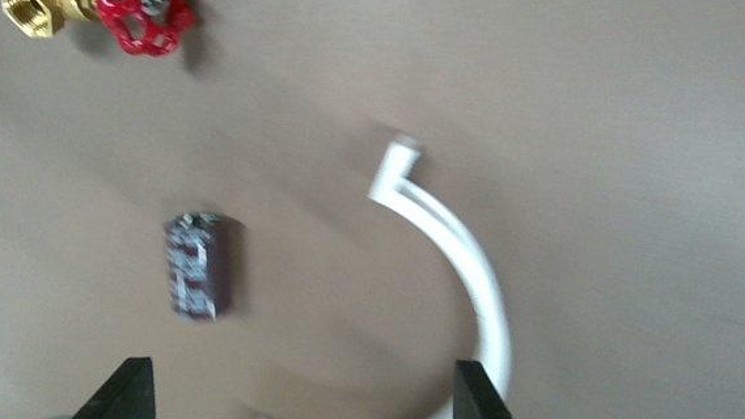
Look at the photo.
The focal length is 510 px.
Q: Quick check: is the dark cylindrical capacitor more than 6.5 cm wide?
A: No B: Yes
A: A
Q: If the robot picked up the dark cylindrical capacitor, which horizontal direction would it need to carry it to reach the white curved clip?
A: left B: right
A: B
